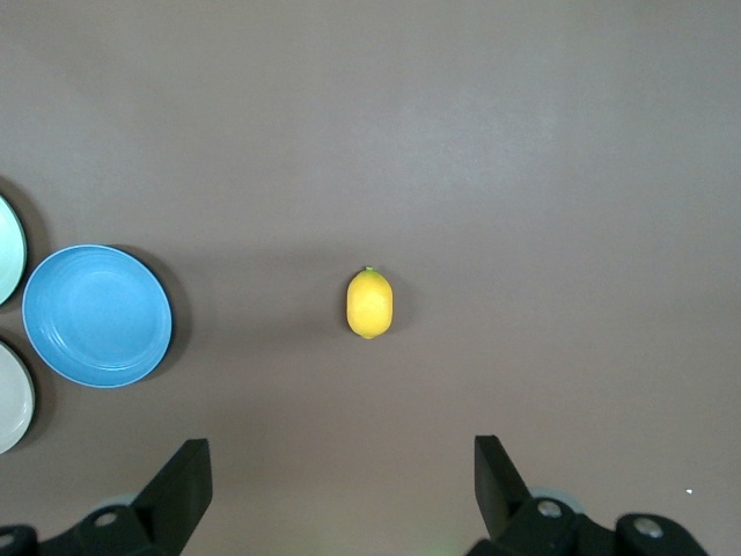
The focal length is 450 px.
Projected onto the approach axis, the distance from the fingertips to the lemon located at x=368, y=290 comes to 393 millimetres.
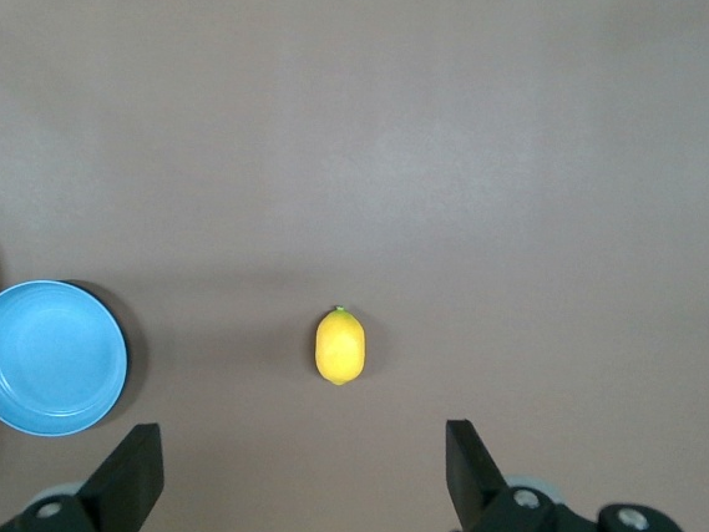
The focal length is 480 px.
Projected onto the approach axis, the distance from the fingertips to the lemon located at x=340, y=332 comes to 387 millimetres.
